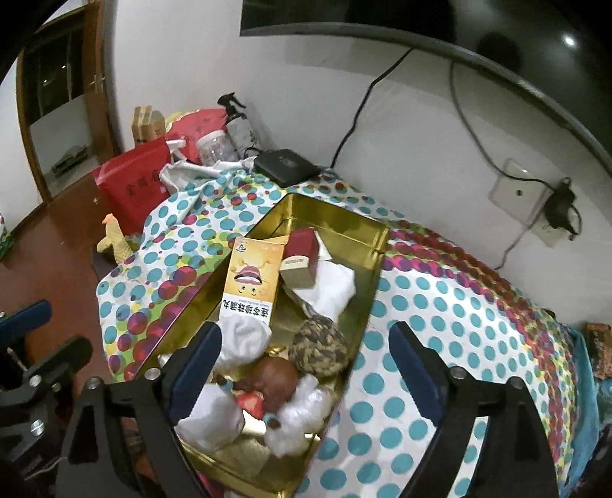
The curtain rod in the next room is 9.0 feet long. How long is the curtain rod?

9.0 feet

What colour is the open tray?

The open tray is gold.

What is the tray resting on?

A dotted tablecloth

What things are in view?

In view are a metal tray holding small boxes, crumpled white items and a patterned ball, a dotted tablecloth, a spray bottle, red bags, a wall socket with cables, a screen and black gripper parts.

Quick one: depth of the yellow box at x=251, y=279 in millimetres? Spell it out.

two hundred sixteen millimetres

